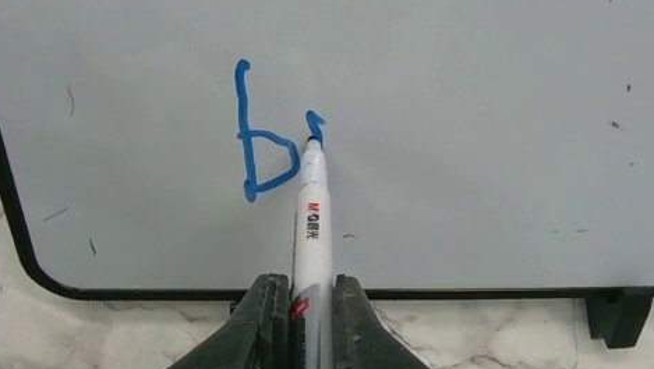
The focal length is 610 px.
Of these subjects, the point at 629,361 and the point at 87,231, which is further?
the point at 629,361

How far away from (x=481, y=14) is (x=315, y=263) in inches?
3.68

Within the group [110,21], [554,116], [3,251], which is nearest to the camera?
[110,21]

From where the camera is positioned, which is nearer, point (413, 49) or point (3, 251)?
point (413, 49)

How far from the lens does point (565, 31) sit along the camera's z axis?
0.186m

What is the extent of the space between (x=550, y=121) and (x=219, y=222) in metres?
0.119

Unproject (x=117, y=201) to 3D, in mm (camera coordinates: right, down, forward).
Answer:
(-72, 6, 209)

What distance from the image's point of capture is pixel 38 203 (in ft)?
0.677

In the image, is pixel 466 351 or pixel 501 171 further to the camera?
pixel 466 351

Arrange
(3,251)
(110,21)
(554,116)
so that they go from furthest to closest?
(3,251), (554,116), (110,21)

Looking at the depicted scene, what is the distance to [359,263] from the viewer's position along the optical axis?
232 millimetres

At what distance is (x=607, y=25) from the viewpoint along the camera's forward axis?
0.185 m

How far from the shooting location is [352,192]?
21.4 centimetres

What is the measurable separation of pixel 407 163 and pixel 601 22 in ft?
0.243

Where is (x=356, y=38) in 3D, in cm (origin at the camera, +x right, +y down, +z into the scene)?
(0.9, -4.4, 18.3)

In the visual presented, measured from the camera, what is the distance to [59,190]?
0.671ft

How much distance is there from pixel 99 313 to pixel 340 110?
0.447 feet

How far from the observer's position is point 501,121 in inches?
7.94

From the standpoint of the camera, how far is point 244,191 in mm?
210

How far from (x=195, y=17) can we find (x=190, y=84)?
0.069 feet

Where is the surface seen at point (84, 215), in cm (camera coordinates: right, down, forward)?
(-8.4, 1.1, 21.0)

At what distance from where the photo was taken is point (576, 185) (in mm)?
218

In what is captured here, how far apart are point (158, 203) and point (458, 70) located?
0.110 metres
